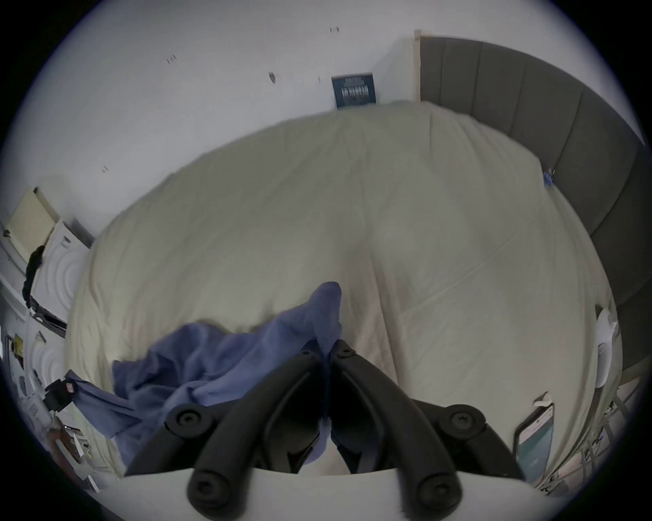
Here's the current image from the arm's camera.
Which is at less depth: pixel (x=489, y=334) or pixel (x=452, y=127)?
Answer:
pixel (x=489, y=334)
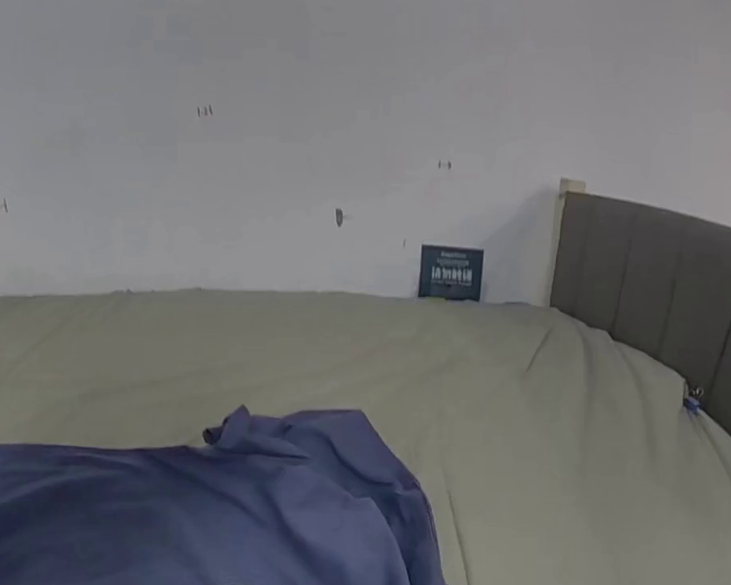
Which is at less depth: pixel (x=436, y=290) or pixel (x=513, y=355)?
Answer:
pixel (x=513, y=355)
